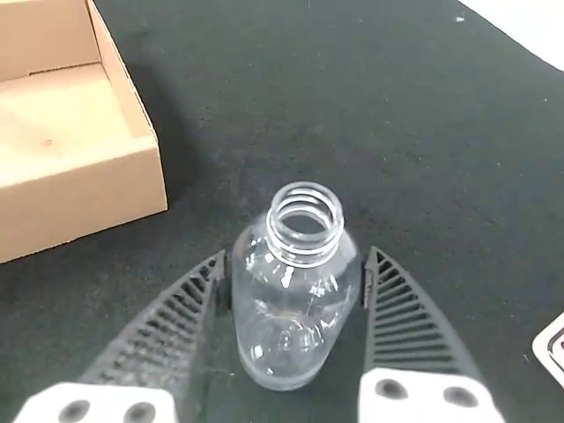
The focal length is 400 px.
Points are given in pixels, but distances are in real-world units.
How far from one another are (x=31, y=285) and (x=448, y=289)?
0.692 feet

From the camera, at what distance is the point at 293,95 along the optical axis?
293mm

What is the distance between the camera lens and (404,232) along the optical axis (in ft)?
0.763

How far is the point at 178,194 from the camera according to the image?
0.759 feet

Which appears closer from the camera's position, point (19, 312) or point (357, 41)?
point (19, 312)

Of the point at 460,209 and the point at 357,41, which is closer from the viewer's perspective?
the point at 460,209

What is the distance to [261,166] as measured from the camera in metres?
0.249

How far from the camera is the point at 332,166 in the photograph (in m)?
0.256

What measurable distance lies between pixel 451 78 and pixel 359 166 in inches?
5.48

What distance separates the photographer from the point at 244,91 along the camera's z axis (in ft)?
0.951

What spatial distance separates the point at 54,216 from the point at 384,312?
0.511ft

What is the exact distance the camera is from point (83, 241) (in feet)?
0.682

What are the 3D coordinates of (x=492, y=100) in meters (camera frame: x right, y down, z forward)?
(0.170, -0.084, 0.318)

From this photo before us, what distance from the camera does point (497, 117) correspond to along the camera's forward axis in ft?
1.002

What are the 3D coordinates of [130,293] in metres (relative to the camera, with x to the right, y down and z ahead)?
(-0.071, 0.043, 0.196)

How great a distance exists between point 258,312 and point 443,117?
0.236 meters

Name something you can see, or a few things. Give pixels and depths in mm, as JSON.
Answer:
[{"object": "uncapped bottle", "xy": [294, 307], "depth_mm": 122}, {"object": "cardboard box", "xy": [78, 140], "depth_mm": 244}]

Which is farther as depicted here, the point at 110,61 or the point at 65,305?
the point at 110,61
